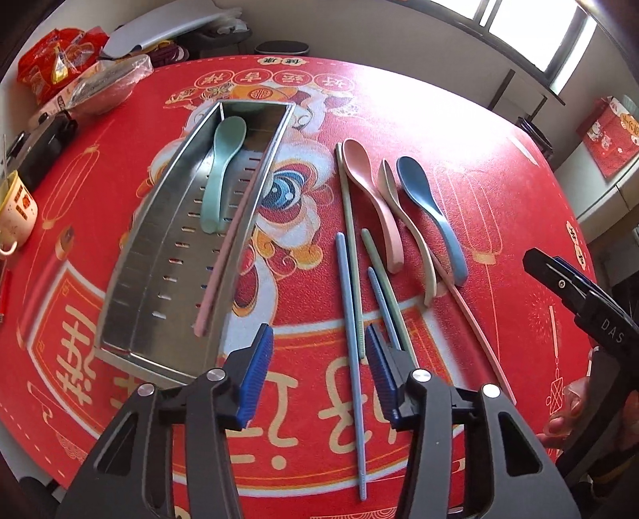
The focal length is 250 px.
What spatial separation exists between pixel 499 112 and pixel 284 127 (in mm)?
1569

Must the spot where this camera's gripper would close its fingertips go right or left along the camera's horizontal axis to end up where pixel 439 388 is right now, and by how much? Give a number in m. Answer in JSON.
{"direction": "right", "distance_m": 0.040}

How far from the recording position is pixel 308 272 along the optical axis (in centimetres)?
19.5

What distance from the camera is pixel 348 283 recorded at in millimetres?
188

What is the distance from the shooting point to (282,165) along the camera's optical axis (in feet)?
0.78

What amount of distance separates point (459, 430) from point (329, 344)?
14.5cm

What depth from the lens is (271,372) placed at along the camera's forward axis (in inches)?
6.32

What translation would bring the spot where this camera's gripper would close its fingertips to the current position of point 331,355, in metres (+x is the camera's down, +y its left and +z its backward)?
(0.031, -0.010, -0.040)

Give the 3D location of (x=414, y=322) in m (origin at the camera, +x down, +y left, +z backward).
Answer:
(0.047, -0.080, -0.188)

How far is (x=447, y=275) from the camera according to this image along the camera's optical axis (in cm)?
20.6

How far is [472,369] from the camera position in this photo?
0.17 metres

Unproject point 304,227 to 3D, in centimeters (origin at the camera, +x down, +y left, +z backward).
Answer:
(-3.3, 1.1, -21.1)

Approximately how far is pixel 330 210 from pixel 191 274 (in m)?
0.13

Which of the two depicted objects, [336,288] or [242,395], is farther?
[336,288]

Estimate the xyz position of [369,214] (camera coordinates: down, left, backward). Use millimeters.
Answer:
(-49, -49, -226)

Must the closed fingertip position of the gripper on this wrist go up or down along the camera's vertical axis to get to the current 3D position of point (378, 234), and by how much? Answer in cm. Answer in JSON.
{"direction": "up", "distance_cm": 6.3}

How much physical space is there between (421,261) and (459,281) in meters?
0.04

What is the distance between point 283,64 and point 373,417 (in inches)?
21.85

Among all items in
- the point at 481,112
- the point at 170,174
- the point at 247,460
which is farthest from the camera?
the point at 481,112

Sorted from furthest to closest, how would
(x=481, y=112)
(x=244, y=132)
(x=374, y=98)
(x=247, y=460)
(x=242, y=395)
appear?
(x=481, y=112)
(x=374, y=98)
(x=244, y=132)
(x=247, y=460)
(x=242, y=395)

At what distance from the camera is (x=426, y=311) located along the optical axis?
0.634 feet

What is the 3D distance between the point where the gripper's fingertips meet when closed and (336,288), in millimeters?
66

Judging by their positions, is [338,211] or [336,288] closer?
[336,288]

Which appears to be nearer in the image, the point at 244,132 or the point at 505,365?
the point at 505,365

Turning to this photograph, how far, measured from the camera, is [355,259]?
0.20 m

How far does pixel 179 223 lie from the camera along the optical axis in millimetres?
197

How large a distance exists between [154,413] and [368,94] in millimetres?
457
